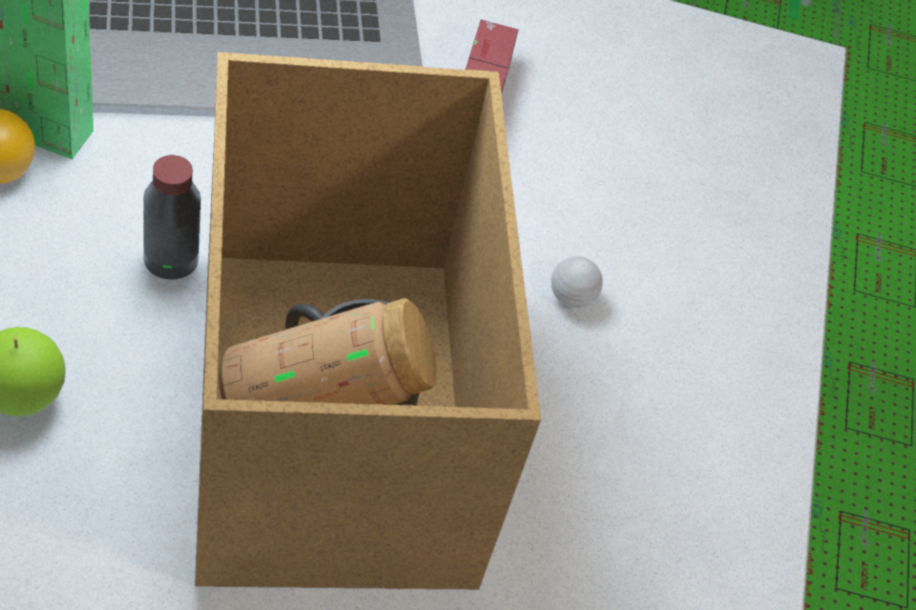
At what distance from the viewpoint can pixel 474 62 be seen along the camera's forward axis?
134.8cm

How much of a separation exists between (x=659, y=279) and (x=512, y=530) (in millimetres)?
288

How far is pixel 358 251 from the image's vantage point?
4.010ft

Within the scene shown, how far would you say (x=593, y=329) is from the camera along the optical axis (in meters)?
1.24

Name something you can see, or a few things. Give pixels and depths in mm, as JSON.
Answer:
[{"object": "bottle", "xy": [172, 219], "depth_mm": 1142}]

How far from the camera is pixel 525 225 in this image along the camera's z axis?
4.252 feet

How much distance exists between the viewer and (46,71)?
1.19 m

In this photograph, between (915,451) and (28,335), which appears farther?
(915,451)

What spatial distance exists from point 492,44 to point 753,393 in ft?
1.31

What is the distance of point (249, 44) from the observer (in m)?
1.36

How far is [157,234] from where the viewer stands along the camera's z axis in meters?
1.16

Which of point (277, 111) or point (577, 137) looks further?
point (577, 137)

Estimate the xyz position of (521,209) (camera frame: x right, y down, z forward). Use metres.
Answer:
(0.055, -0.083, 1.307)

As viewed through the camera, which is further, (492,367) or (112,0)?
(112,0)

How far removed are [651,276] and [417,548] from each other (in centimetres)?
37.8

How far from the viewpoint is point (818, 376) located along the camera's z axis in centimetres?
124.5

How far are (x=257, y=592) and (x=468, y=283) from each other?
0.27 metres

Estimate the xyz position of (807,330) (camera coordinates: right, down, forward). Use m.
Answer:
(0.296, 0.021, 1.274)
